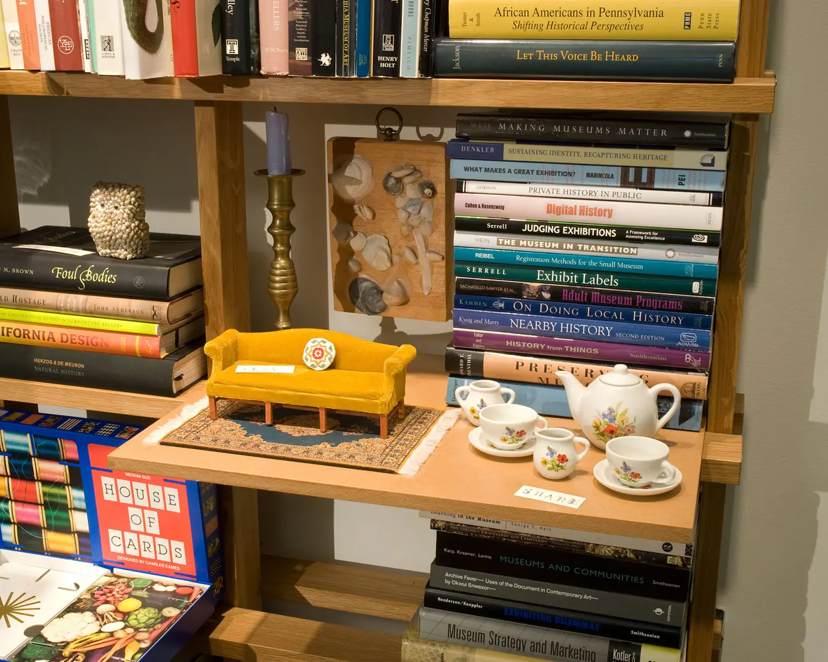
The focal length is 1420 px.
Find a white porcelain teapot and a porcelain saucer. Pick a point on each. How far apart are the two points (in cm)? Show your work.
White porcelain teapot: at (617, 404), depth ~ 115.6 cm
Porcelain saucer: at (638, 491), depth ~ 110.4 cm
Difference across the image ~ 6.5 cm
Depth difference = 115.6 - 110.4 = 5.2 cm
Distance = sqrt(difference across the image**2 + depth difference**2) = sqrt(6.5**2 + 5.2**2) = 8.3 cm
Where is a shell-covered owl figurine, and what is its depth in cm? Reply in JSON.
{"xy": [118, 220], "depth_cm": 132.2}
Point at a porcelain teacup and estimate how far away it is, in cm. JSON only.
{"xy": [509, 425], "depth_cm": 116.3}
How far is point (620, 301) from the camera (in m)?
1.195
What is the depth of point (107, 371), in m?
1.342
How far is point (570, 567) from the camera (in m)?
1.232
